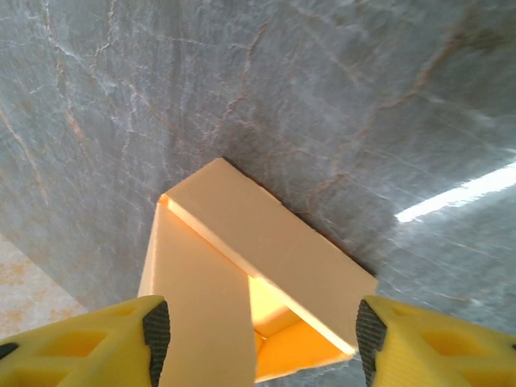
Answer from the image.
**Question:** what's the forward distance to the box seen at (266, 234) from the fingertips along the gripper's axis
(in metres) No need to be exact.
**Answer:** 0.05m

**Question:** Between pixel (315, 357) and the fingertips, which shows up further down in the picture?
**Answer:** pixel (315, 357)

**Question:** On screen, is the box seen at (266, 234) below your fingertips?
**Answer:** no

